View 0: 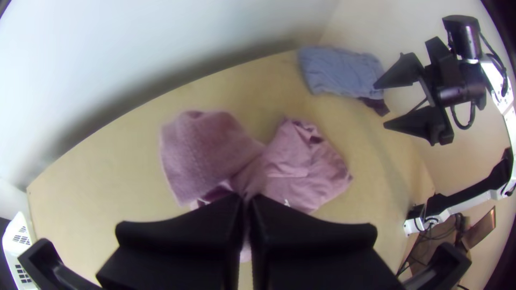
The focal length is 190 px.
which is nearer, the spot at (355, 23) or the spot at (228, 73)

The spot at (228, 73)

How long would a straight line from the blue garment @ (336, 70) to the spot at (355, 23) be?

Approximately 58.4cm

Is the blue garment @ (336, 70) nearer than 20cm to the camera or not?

No

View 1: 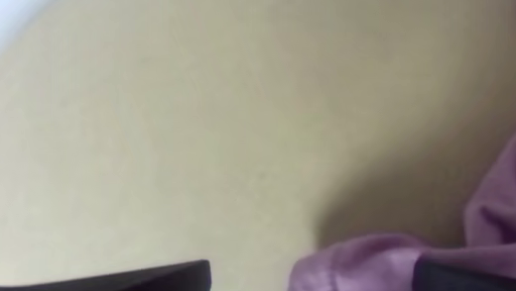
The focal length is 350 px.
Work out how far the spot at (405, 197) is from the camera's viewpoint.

Approximately 14.3cm

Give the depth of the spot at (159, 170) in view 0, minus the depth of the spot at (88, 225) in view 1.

14.1cm

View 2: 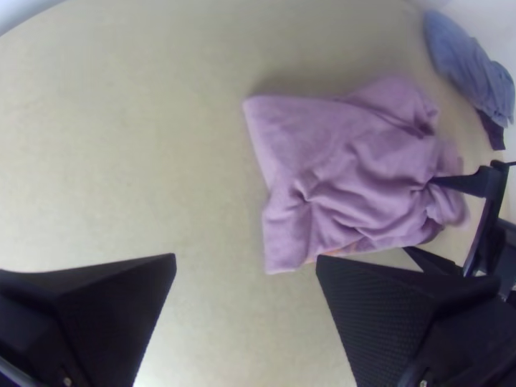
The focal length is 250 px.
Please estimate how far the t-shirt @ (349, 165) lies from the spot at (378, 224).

Approximately 6.1cm

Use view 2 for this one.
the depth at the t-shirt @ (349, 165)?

Approximately 19.6cm

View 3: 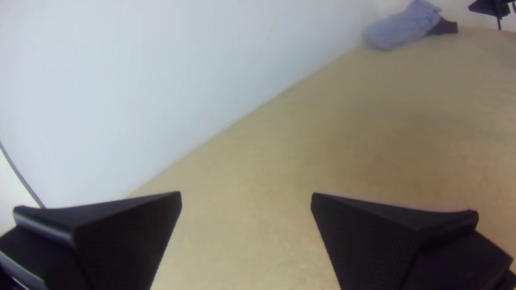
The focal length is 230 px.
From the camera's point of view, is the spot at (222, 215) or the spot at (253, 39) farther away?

The spot at (253, 39)

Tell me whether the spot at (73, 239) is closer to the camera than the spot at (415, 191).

Yes

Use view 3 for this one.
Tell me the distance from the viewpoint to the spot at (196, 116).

Approximately 59.0cm

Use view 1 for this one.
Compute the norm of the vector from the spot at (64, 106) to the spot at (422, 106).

Approximately 23.4cm

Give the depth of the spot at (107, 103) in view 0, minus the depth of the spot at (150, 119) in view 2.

30.1cm

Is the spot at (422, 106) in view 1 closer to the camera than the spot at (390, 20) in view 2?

Yes

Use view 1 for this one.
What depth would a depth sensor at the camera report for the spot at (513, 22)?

Approximately 14.8cm

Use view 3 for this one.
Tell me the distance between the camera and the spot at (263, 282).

Approximately 16.7cm

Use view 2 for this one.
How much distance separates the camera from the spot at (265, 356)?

Approximately 19.6cm

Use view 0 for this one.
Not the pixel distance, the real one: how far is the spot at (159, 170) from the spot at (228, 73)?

Approximately 29.8cm

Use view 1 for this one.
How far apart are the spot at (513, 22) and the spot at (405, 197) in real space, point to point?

Approximately 12.2cm

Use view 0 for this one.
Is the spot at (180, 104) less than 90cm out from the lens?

Yes

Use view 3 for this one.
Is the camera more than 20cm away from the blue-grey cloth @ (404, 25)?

Yes

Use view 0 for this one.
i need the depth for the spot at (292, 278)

Approximately 3.3cm

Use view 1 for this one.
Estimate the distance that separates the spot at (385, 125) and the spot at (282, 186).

Approximately 5.6cm

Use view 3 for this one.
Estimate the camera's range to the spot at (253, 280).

Approximately 17.3cm

